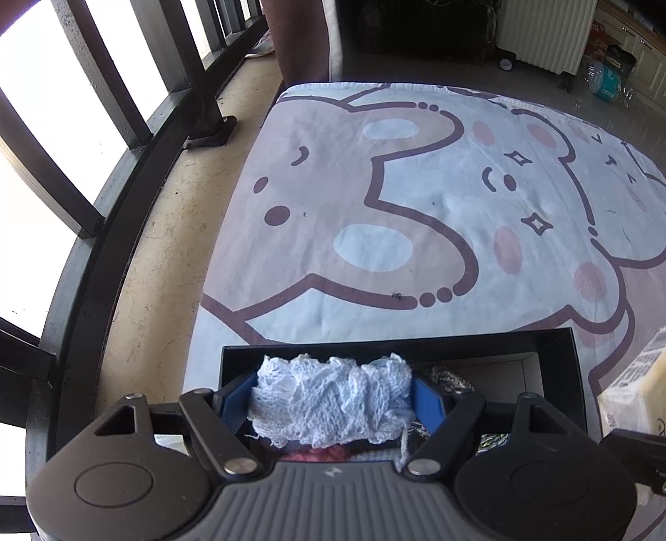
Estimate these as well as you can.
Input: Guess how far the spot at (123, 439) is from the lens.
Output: 61mm
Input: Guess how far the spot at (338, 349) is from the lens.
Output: 152mm
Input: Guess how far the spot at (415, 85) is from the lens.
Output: 342mm
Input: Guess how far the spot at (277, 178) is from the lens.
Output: 293mm
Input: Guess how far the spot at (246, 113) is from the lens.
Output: 454mm
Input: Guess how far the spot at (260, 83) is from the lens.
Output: 509mm
